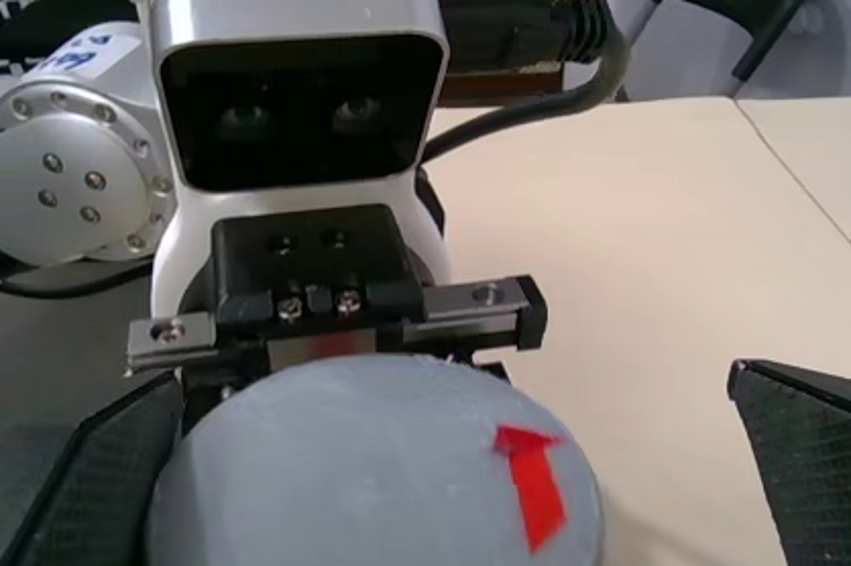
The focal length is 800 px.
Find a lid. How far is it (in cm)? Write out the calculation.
Position in the image: (375, 507)
Edge pixels: (149, 552), (599, 552)
Apparent span = 599 - 149 = 450 px
True span ≈ 4.6 cm
Depth = focal length × true span / apparent span = 800 × 4.6 / 450 = 8.2 cm
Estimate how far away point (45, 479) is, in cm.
6.7
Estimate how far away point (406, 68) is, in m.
0.12
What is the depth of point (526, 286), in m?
0.15
